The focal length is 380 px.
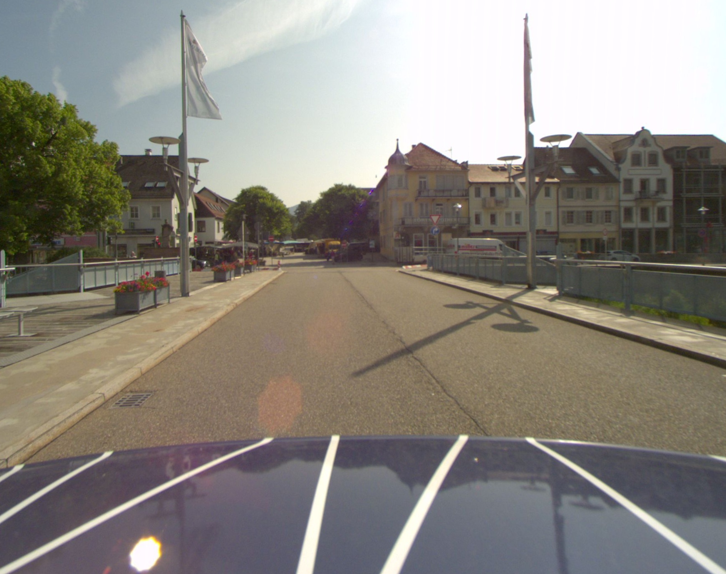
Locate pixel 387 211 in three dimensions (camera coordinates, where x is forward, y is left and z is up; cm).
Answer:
(4890, -304, 986)

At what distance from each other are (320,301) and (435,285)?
6.01 m

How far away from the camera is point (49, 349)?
19.5ft

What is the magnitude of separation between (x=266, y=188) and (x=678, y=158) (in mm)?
52375

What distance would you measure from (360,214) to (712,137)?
50.7m

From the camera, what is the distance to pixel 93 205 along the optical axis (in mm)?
24249

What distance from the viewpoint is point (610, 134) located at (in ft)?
172

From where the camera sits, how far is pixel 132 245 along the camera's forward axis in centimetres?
3854

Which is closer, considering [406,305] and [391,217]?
[406,305]

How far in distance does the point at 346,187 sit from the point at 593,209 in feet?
97.7

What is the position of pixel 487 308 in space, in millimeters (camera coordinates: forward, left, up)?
(10222, -3183, -516)

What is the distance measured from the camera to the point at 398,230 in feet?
141

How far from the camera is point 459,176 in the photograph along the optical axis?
143 ft

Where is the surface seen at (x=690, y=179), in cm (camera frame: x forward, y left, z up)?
(4975, -4106, 1373)

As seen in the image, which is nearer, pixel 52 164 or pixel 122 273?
pixel 122 273

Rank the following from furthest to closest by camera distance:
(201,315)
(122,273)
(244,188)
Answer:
(244,188) > (122,273) > (201,315)

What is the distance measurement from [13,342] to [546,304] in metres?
11.4

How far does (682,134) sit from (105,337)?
71967mm

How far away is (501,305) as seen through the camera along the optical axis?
10.4 metres

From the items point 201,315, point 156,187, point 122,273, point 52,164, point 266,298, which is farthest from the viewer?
point 156,187

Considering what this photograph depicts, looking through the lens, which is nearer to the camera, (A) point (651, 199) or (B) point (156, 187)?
(B) point (156, 187)

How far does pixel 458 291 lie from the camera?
1347cm

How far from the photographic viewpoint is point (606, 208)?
46792 millimetres
